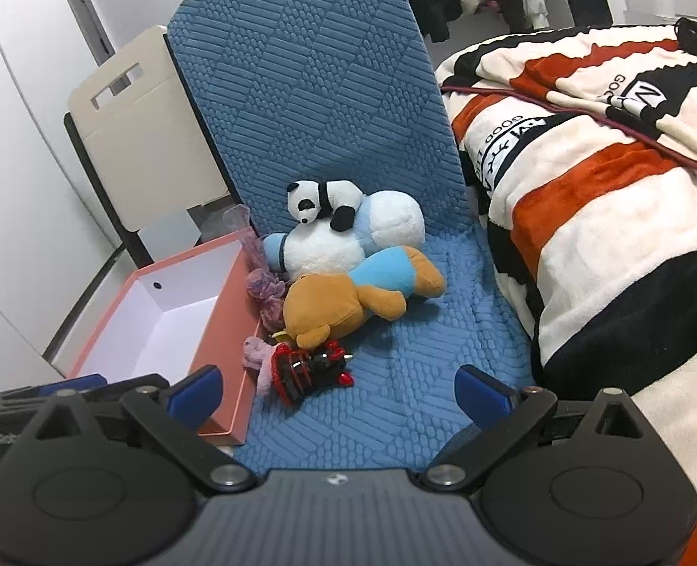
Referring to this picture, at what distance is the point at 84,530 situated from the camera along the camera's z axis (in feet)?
0.117

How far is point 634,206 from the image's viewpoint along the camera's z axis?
23.4cm

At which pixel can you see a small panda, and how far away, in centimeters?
[323, 204], 48.0 centimeters

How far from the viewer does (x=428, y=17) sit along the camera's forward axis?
3.699ft

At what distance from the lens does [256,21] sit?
1.271ft

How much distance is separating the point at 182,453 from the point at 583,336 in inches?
10.57

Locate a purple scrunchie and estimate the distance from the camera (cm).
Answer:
(266,291), 47.3 cm

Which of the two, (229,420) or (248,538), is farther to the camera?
(229,420)

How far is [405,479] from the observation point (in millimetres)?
57

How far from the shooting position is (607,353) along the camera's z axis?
0.709 feet

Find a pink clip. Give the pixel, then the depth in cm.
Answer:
(259, 359), 40.4 cm

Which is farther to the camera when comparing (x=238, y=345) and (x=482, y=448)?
(x=238, y=345)

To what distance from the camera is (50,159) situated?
23.42 inches

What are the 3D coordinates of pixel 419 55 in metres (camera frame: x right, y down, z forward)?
(0.090, -0.285, 0.394)

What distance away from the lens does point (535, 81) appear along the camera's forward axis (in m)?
0.461

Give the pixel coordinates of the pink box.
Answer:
(229, 331)

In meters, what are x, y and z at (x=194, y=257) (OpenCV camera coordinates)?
(-0.263, -0.045, 0.594)

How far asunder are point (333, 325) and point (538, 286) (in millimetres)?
213

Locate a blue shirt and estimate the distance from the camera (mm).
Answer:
(389,271), 403 mm

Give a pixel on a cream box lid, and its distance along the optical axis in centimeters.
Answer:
(144, 137), 52.2 centimeters

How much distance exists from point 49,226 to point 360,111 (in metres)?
0.675

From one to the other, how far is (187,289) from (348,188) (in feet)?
1.173

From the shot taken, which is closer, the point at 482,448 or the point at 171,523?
the point at 171,523
